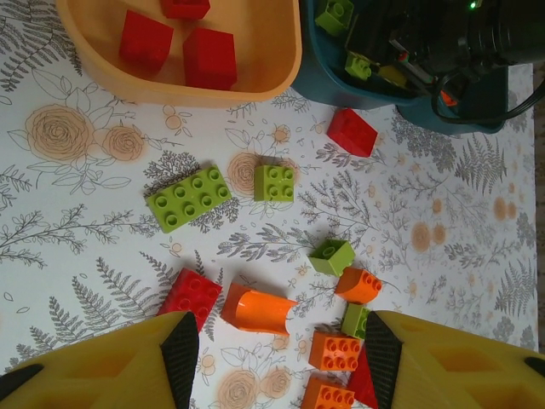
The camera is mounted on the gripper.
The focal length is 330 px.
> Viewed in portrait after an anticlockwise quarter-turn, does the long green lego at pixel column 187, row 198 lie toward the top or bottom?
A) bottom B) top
A
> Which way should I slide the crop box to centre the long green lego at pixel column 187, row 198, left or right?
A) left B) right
A
